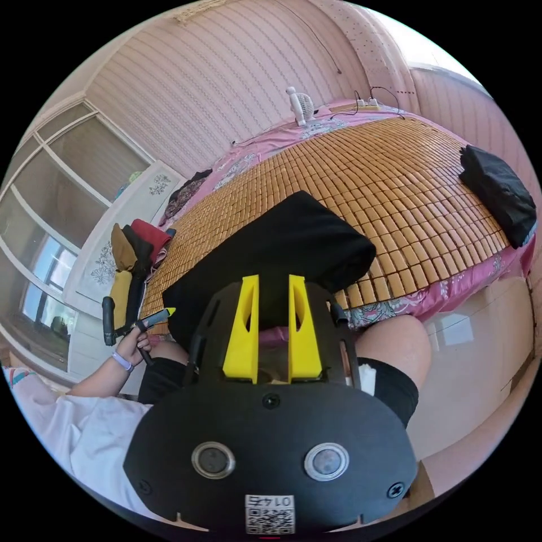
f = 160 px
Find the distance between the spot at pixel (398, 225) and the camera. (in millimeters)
247
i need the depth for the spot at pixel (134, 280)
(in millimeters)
678
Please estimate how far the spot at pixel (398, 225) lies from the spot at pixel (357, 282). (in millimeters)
151
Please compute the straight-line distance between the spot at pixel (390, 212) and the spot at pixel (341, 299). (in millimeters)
220
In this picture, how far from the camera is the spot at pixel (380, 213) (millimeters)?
277
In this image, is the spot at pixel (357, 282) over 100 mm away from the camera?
yes
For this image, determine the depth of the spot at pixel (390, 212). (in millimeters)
265
